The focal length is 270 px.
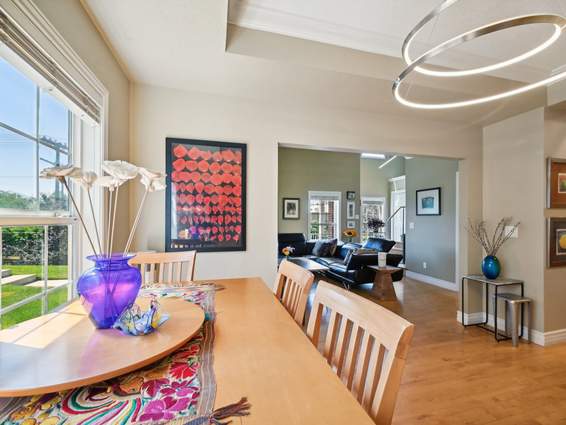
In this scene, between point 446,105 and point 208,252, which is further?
point 208,252

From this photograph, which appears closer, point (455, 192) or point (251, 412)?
point (251, 412)

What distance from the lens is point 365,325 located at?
2.45ft

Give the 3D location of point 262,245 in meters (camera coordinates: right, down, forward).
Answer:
(-0.20, 0.31, 2.58)

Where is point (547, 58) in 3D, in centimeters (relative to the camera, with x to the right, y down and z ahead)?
(231, -135, 234)

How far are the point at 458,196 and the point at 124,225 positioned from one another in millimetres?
3728

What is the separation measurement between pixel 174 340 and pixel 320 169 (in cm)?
703

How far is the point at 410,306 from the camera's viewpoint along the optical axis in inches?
151

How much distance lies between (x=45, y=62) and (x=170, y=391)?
4.83 ft

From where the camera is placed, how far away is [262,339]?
910 millimetres

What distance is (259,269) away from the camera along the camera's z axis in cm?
256

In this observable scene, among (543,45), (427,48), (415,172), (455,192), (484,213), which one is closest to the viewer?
(543,45)

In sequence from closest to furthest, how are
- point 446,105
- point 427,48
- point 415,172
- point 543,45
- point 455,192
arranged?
point 543,45, point 446,105, point 427,48, point 455,192, point 415,172

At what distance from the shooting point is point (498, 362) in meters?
2.34

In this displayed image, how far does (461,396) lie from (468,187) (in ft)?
7.71

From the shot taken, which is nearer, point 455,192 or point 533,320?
point 533,320

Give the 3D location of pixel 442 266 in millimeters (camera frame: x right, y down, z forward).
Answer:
(2913, 992, 4897)

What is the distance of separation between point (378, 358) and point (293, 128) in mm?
2342

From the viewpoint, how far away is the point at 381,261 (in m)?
4.27

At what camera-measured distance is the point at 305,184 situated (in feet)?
24.2

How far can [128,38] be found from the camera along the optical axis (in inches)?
69.1

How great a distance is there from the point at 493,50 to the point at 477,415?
2745mm

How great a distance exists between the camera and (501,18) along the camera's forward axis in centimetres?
194
